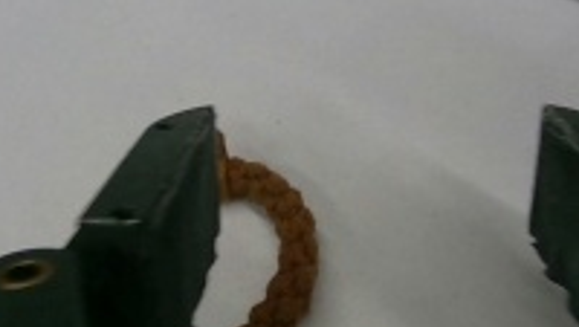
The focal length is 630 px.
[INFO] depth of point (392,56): 150 mm
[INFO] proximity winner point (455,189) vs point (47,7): Point (455,189)
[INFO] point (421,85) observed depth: 144 mm
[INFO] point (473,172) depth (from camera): 130 mm
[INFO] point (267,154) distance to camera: 146 mm
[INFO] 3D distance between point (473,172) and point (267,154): 46 mm
